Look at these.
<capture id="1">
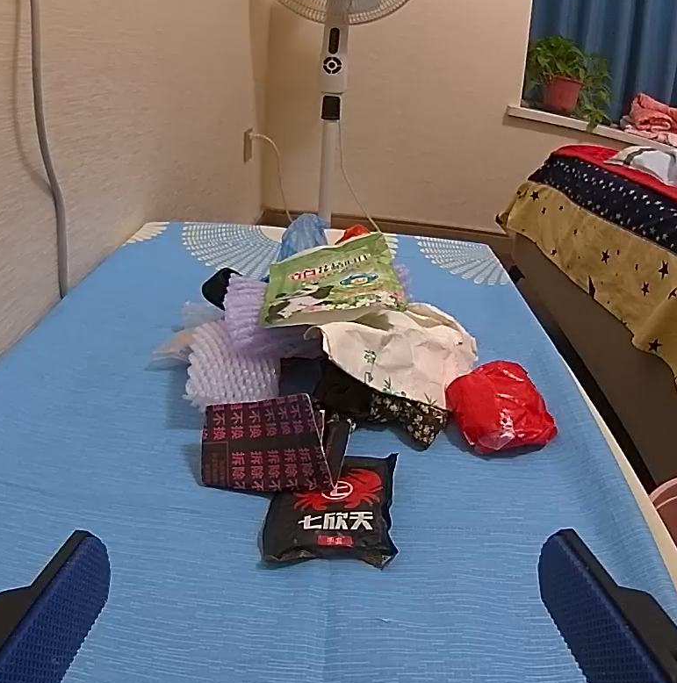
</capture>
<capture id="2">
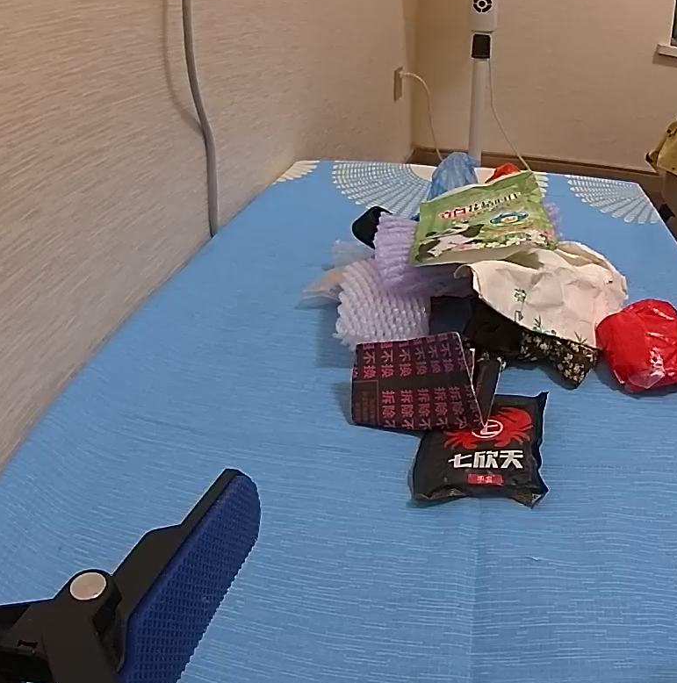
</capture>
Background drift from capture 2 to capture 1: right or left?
left
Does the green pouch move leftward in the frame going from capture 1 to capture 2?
no
